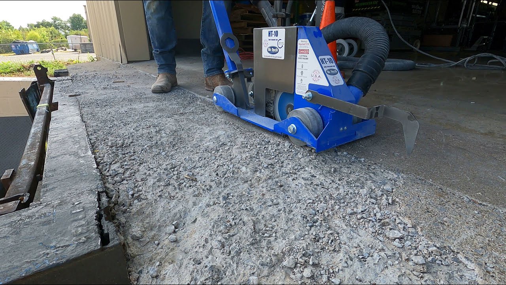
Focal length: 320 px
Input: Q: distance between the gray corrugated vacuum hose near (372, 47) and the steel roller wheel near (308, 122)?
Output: 0.340 metres
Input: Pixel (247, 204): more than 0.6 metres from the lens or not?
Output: yes
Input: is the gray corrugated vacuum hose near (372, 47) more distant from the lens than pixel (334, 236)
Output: yes
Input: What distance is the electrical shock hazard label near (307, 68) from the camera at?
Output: 1.044 metres
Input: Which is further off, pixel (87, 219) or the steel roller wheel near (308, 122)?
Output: the steel roller wheel near (308, 122)
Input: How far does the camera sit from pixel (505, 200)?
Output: 0.821 metres
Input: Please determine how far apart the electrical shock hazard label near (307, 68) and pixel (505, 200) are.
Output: 0.647 metres
